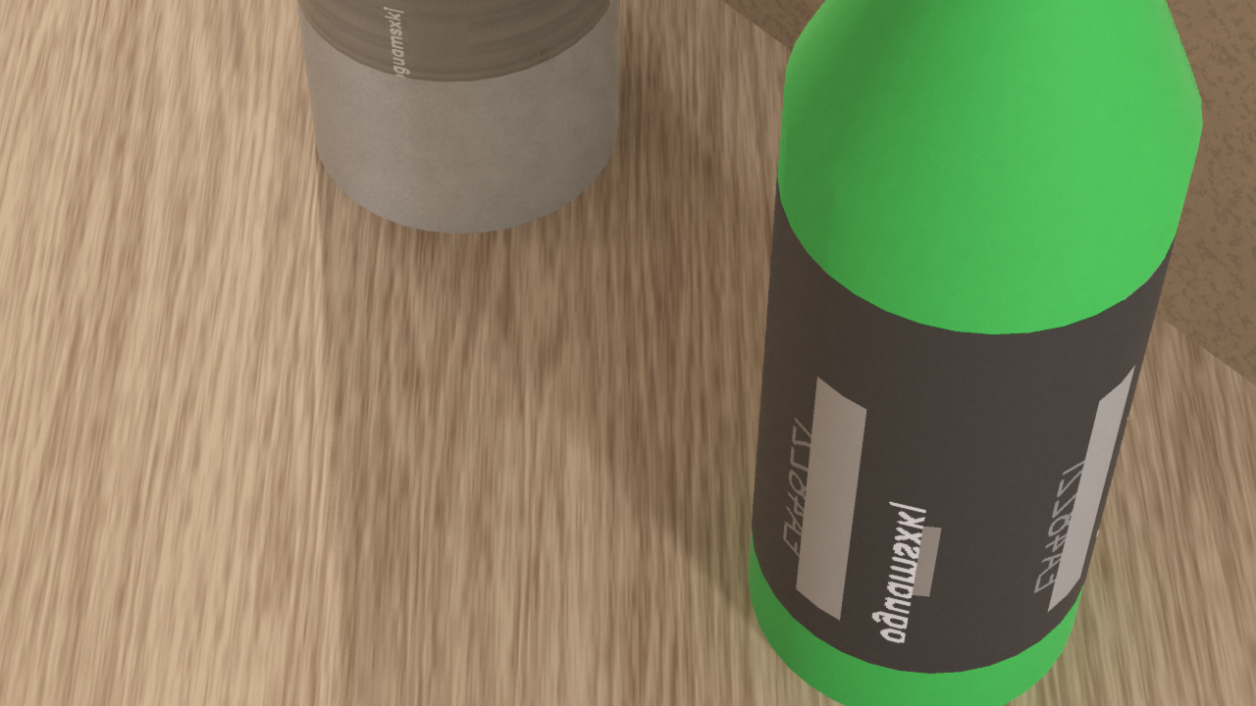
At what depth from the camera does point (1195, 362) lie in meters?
0.445

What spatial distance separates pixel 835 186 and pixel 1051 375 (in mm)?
42

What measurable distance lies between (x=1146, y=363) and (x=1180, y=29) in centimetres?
6.8

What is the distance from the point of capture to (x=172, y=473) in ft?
1.404

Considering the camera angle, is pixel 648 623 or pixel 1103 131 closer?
pixel 1103 131

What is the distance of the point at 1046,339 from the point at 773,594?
8.9 cm

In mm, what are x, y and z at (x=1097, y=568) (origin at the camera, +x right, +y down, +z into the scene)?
(80, 37, 416)

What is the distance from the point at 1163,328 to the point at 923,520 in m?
0.115

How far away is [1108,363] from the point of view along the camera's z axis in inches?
13.17

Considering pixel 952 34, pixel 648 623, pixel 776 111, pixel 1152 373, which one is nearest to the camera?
pixel 952 34

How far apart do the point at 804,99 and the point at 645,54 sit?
0.179 m

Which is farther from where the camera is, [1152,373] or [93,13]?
[93,13]

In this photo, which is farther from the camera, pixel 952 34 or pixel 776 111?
pixel 776 111

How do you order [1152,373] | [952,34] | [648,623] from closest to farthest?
[952,34], [648,623], [1152,373]

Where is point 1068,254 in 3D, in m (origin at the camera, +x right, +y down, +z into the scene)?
(0.056, -0.013, 0.310)

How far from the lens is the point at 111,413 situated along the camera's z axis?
436mm

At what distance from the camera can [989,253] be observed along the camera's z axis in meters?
0.309

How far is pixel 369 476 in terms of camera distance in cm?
42.8

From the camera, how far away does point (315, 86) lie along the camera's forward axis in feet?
1.498

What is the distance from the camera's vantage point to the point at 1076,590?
390mm

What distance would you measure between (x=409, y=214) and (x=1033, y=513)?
0.508ft

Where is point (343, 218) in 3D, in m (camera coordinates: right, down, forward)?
(-0.054, -0.026, 0.466)

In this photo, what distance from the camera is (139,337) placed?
1.468ft
